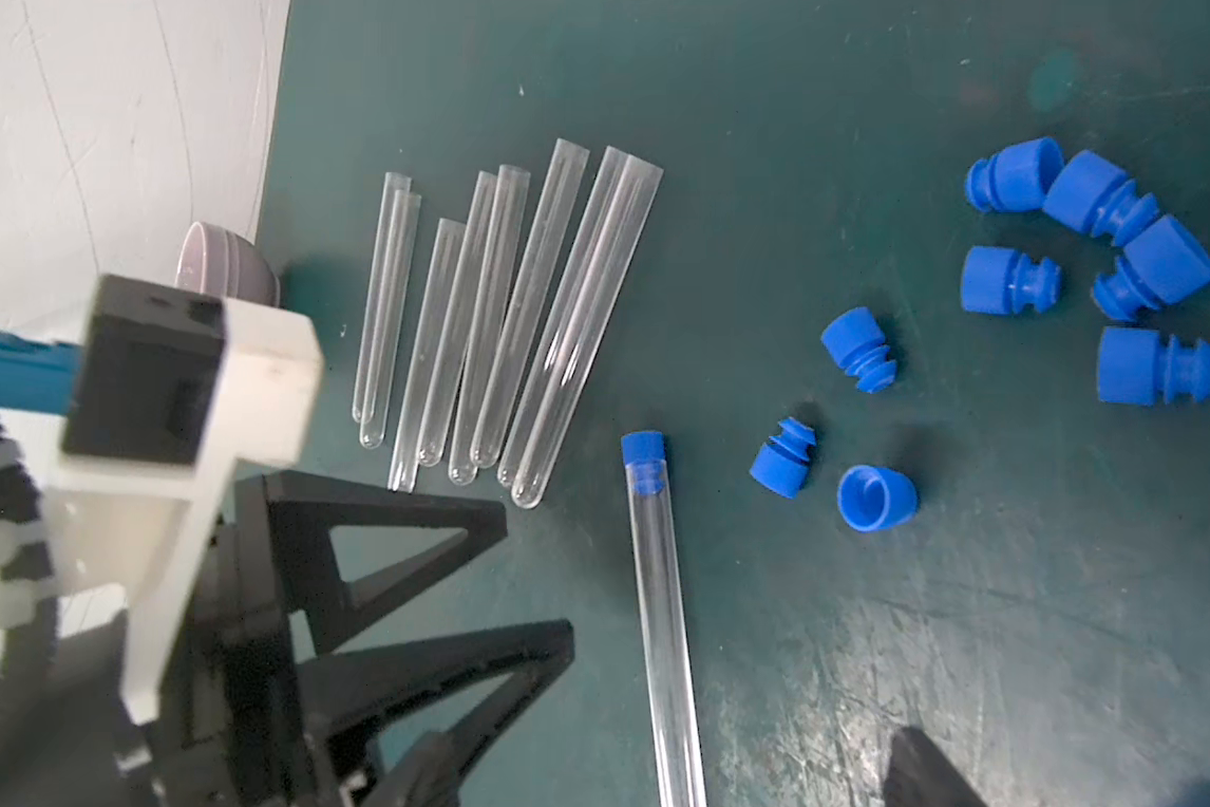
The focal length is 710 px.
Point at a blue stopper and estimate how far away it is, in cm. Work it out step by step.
Position in the image: (876, 493)
Edge pixels: (837, 498), (918, 498)
Apparent size = 918 - 837 = 81 px
True size ≈ 2.1 cm
Depth = focal length * true size / apparent size = 710 * 2.1 / 81 = 18.4 cm
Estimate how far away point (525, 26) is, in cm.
38.5
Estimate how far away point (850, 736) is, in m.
0.205
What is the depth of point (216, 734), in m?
0.177
